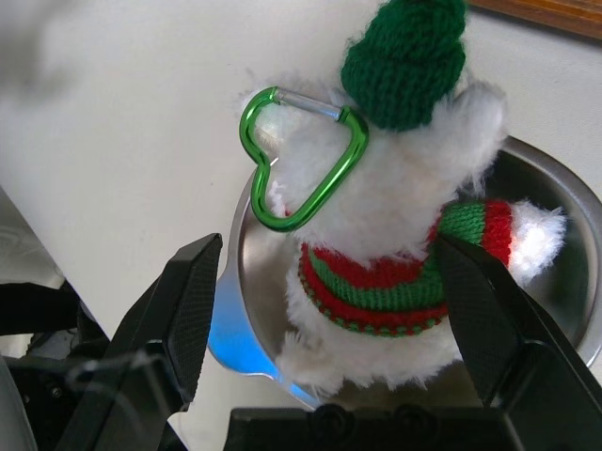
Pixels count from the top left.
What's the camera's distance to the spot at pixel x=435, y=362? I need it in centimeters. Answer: 12.2
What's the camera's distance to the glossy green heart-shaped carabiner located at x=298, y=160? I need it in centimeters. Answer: 10.8
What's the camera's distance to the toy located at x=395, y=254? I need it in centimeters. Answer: 11.1
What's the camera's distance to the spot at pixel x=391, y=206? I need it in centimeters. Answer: 10.1
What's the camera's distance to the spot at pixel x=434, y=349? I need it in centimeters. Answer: 12.1
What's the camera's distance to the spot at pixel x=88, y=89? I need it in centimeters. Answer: 32.8
